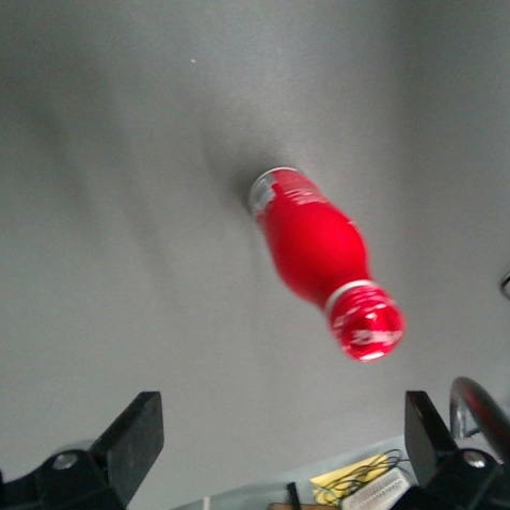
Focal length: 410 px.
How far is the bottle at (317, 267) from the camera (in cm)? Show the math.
Real size ≈ 4.7 cm
Opposite edges: (287, 285), (363, 241)
Size in pixels = √((363 − 287)² + (285 − 241)²) = 88 px
Depth = focal length × real size ÷ size in pixels = 410 × 4.7 ÷ 88 = 21.9 cm
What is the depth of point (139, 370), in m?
0.358
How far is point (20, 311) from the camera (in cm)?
30.8
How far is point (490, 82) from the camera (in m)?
0.334
